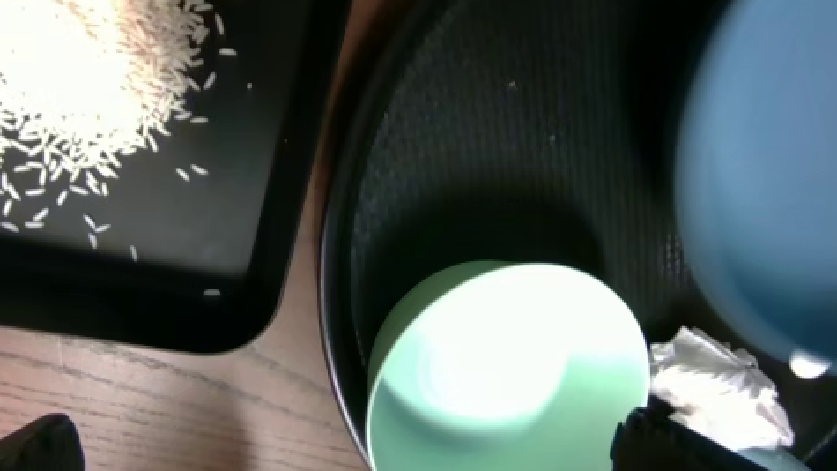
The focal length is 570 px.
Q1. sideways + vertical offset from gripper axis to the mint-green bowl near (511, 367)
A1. Move 7.7 centimeters to the right and 10.2 centimeters down.

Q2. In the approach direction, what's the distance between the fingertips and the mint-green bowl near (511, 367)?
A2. About 14.6 centimeters.

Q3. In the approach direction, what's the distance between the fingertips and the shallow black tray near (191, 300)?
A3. About 13.0 centimeters.

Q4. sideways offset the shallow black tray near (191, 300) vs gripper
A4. About 6.5 centimeters to the left, I think.

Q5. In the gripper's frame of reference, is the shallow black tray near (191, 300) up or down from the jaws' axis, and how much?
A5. It's 5.4 centimeters down.

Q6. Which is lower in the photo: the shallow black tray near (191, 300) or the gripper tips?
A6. The gripper tips are lower in the photo.

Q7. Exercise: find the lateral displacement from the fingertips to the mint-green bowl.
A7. 7.7 centimeters to the right, approximately.

